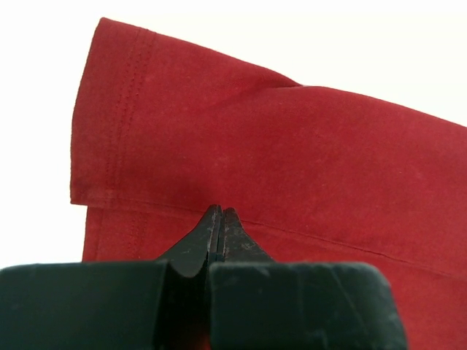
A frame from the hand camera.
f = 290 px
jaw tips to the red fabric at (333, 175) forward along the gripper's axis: 0.029 meters
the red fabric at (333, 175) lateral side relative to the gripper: Right
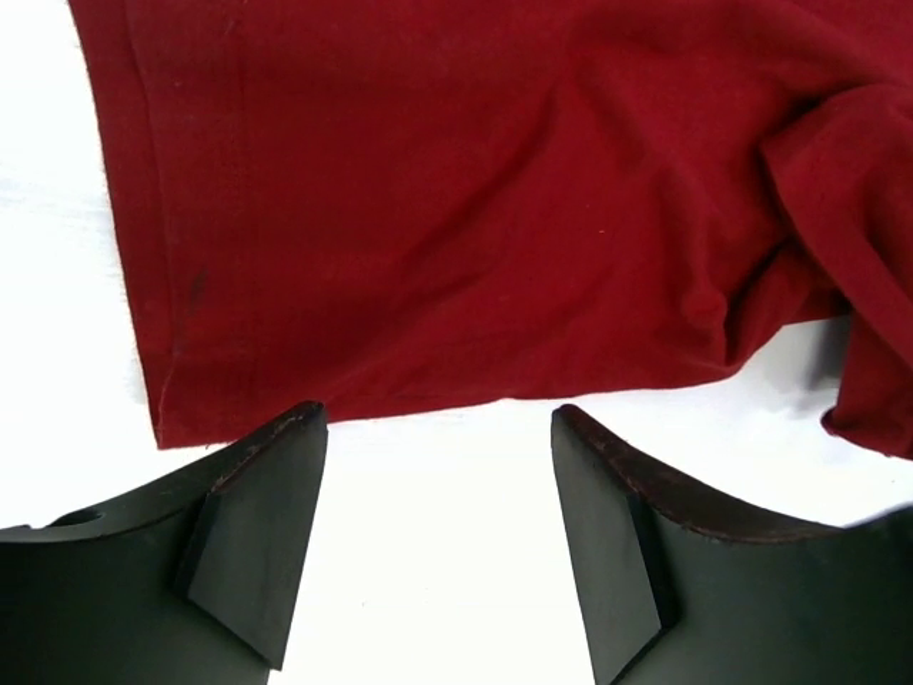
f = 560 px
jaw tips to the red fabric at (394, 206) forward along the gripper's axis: 0.068 meters
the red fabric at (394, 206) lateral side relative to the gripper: Left
